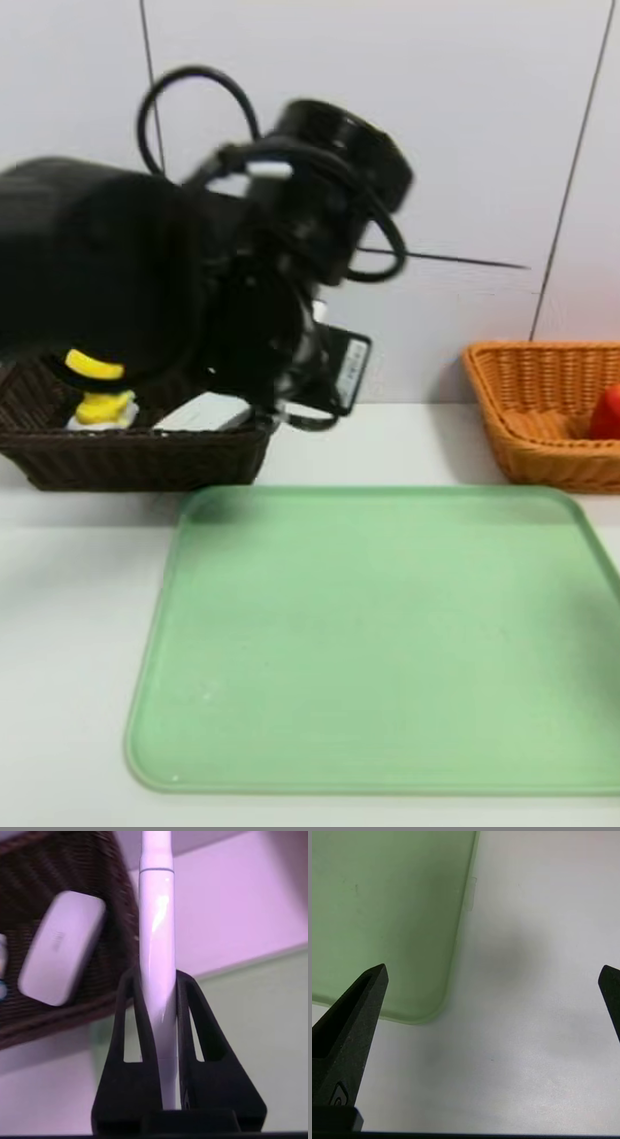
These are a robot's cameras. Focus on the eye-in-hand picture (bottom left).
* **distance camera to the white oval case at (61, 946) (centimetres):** 30.0
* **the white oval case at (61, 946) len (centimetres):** 12.9
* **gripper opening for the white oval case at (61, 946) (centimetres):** 6.8
